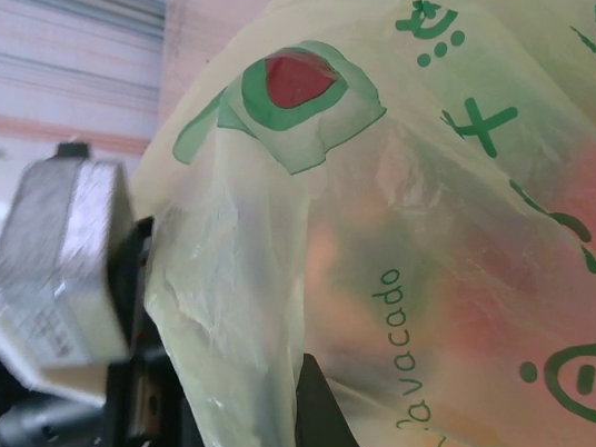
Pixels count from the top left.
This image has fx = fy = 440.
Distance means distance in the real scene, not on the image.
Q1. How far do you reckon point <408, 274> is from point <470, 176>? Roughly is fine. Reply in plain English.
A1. approx 6cm

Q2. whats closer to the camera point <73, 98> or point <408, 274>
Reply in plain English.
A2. It looks like point <408, 274> is nearer.

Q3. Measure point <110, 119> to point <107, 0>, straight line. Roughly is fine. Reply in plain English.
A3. 21cm

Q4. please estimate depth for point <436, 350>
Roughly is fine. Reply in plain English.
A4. Point <436, 350> sits about 21cm away.

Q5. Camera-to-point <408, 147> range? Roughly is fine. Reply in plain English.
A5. Depth: 23cm.

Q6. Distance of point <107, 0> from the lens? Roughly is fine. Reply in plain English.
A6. Around 78cm.

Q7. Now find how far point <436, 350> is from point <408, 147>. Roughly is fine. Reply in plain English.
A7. Roughly 10cm in a straight line.

